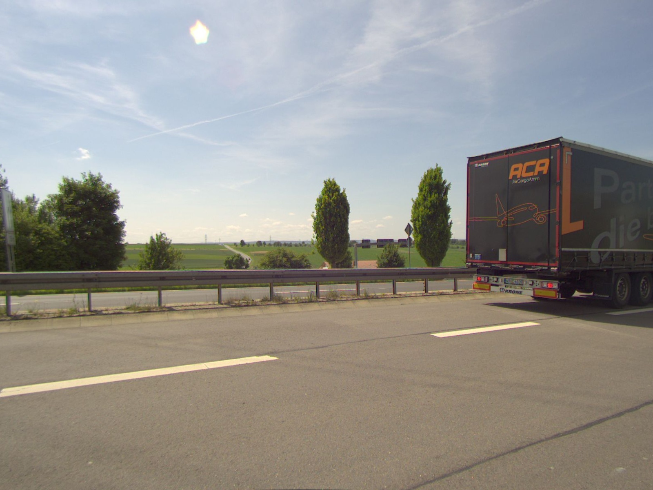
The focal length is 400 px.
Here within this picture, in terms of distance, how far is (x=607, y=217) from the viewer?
35.4 feet

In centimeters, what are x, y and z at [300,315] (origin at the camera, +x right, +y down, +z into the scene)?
(-55, 139, 818)

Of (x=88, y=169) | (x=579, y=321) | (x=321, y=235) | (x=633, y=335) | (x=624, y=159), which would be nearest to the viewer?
(x=633, y=335)

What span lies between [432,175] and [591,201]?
85.7ft

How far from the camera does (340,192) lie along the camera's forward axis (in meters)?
30.7

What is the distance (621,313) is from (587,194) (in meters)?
2.85

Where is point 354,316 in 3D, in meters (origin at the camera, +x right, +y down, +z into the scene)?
(0.56, 1.44, 8.42)

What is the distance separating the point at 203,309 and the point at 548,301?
30.4 feet

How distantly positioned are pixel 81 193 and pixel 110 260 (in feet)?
21.1

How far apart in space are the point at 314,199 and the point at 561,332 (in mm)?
24501

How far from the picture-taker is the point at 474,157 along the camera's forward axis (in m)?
11.2

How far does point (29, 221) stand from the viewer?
30302 mm

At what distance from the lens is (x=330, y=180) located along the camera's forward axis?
30.9 metres

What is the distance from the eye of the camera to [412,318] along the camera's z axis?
831 cm

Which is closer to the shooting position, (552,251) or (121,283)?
(121,283)

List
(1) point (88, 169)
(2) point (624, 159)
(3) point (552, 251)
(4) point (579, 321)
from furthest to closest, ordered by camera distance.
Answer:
1. (1) point (88, 169)
2. (2) point (624, 159)
3. (3) point (552, 251)
4. (4) point (579, 321)

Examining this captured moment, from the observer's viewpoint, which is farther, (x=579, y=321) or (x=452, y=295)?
(x=452, y=295)

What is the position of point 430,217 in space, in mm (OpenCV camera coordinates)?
(8910, -2231, 35082)

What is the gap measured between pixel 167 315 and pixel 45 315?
2.08m

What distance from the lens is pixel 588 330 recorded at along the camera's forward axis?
7625 millimetres

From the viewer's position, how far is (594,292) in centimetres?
1114

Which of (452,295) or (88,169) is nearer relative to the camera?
(452,295)

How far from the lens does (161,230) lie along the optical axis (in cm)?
4001
